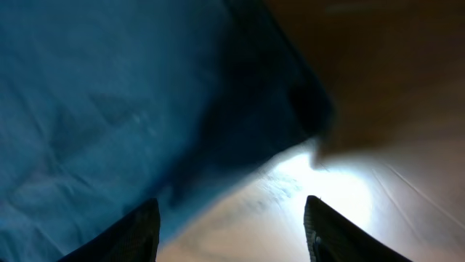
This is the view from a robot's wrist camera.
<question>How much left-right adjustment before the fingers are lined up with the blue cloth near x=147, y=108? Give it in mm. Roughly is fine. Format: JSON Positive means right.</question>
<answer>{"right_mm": -45}</answer>
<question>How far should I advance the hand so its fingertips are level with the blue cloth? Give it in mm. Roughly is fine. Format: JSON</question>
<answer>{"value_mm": 50}</answer>
